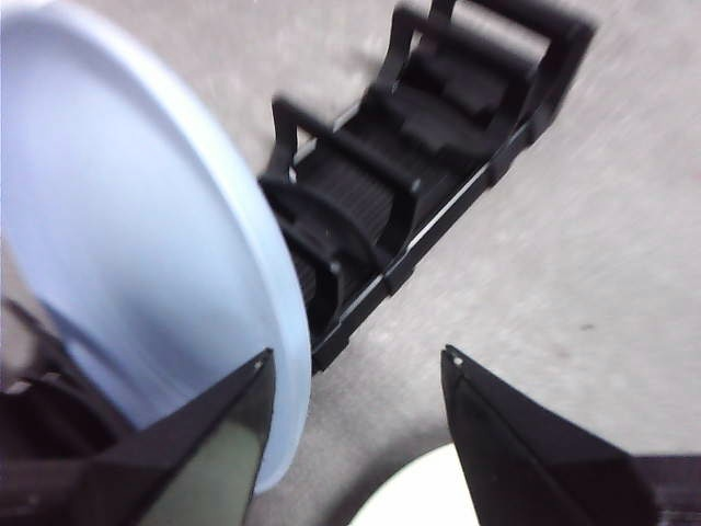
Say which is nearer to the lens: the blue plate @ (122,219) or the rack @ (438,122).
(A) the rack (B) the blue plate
B
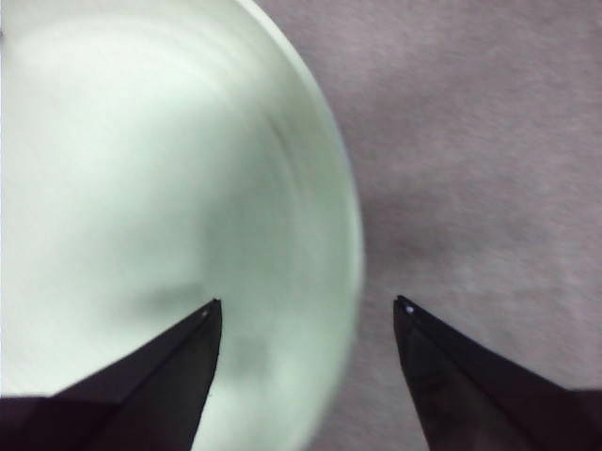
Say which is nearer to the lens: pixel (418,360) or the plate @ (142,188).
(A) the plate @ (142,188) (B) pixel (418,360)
B
